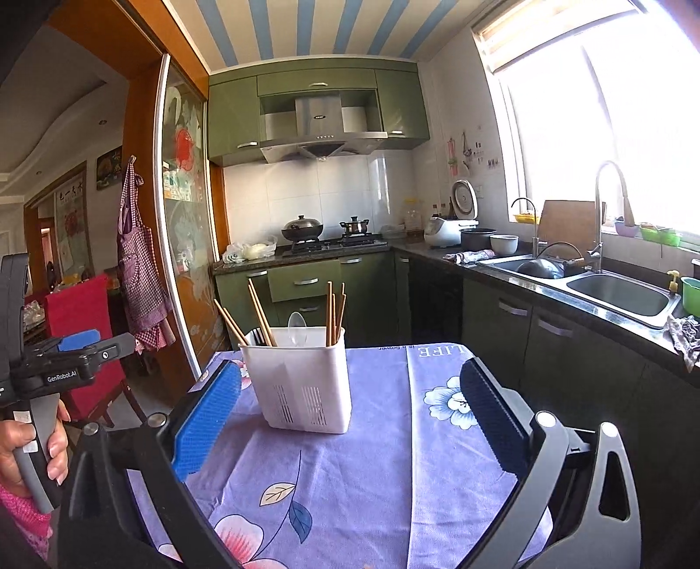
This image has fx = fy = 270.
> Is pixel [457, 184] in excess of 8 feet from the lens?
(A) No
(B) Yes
A
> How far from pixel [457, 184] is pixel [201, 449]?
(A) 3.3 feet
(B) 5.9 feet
B
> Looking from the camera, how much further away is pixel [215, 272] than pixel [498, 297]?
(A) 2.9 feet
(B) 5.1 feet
A
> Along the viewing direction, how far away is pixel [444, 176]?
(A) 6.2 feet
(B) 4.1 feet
A
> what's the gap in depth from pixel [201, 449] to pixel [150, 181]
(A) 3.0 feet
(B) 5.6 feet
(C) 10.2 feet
A
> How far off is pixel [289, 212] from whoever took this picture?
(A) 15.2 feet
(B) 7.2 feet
B
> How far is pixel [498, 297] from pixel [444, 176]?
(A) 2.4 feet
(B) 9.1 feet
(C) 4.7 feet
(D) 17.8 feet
C
